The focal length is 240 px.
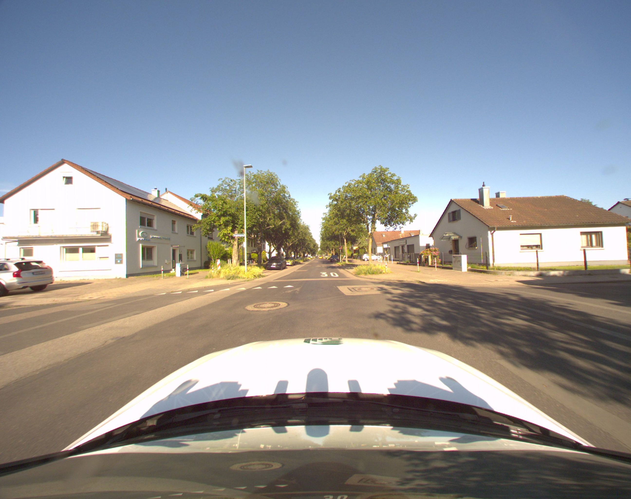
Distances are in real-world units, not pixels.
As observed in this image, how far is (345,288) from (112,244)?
18589mm

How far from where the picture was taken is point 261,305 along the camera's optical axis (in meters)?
7.11

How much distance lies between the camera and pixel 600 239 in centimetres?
1757

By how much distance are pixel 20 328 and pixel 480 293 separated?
512 inches

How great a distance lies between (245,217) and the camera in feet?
69.6

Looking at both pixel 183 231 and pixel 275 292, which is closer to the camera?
pixel 275 292

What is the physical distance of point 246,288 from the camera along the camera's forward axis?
1147cm

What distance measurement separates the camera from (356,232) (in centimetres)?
3678

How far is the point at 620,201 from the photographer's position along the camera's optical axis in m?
30.0

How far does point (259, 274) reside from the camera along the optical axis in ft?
58.6

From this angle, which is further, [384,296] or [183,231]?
[183,231]

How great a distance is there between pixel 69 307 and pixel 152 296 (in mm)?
2577

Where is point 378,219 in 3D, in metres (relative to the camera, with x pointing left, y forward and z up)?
(-5.21, 21.12, 2.55)

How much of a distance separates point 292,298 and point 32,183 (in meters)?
23.7

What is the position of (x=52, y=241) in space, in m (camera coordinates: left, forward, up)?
(20.04, 17.72, 0.51)

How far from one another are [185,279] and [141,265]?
19.6 ft

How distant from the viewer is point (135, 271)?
1898 centimetres

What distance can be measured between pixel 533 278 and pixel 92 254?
1127 inches

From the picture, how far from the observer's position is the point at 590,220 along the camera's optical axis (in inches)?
672

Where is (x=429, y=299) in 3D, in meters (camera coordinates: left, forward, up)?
(-3.43, 7.40, -1.58)

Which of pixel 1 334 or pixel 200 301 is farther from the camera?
pixel 200 301

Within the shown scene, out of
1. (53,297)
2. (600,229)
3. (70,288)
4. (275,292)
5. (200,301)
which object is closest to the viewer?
(200,301)

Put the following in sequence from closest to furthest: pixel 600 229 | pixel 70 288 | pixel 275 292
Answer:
1. pixel 275 292
2. pixel 70 288
3. pixel 600 229
